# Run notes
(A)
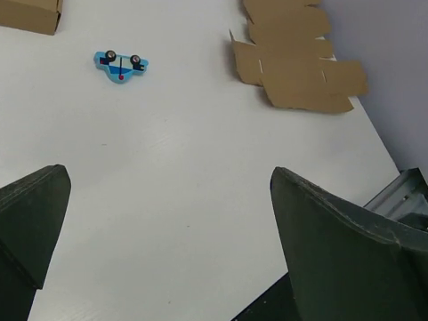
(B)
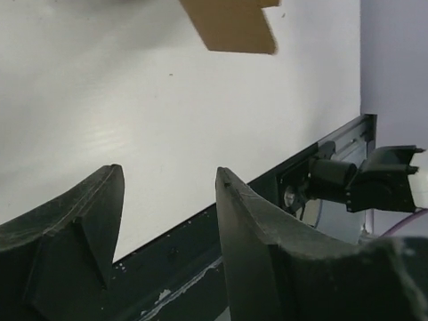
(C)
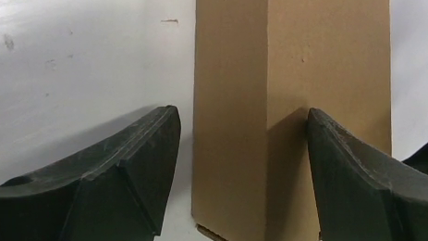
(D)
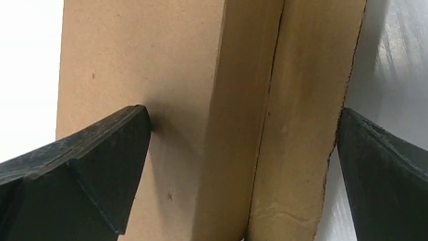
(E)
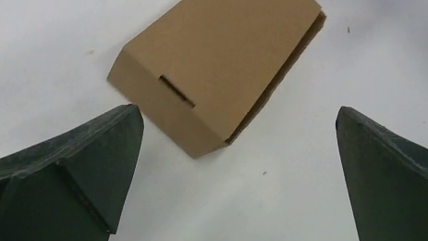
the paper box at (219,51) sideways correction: 0.7 in to the left
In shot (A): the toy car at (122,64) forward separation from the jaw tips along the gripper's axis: 12.8 in
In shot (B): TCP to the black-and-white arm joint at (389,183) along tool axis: 5.6 in
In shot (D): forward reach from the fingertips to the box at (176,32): 0.6 in
